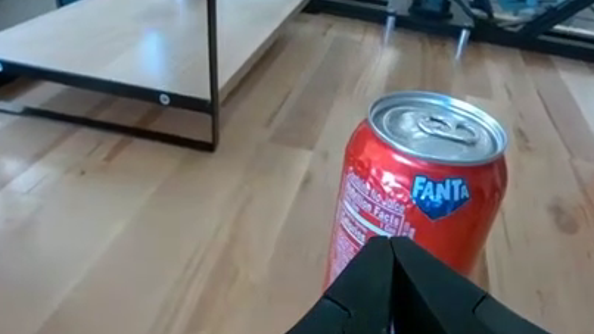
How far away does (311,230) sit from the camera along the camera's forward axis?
12.21 inches

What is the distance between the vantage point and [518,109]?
0.494 metres

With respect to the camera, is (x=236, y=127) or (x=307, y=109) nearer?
(x=236, y=127)

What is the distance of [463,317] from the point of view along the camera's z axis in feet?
0.212

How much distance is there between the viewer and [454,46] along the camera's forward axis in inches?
25.51

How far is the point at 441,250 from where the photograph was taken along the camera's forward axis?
0.172 metres

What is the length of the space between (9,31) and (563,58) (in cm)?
66.1

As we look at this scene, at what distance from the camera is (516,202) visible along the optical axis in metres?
0.352

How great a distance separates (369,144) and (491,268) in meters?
0.170

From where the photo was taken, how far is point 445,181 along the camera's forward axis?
16.1cm

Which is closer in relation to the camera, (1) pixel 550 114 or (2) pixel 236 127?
(2) pixel 236 127

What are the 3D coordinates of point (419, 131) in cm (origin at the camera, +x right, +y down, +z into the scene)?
(4.6, -1.3, 17.6)

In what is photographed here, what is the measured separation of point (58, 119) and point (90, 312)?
204mm

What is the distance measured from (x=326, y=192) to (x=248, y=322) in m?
0.125

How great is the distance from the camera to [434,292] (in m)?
0.074

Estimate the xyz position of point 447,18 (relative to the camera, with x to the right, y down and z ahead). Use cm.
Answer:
(21.7, -21.5, 67.3)

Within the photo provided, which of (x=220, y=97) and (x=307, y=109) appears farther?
(x=307, y=109)

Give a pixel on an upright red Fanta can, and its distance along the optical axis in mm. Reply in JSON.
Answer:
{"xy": [426, 187], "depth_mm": 162}
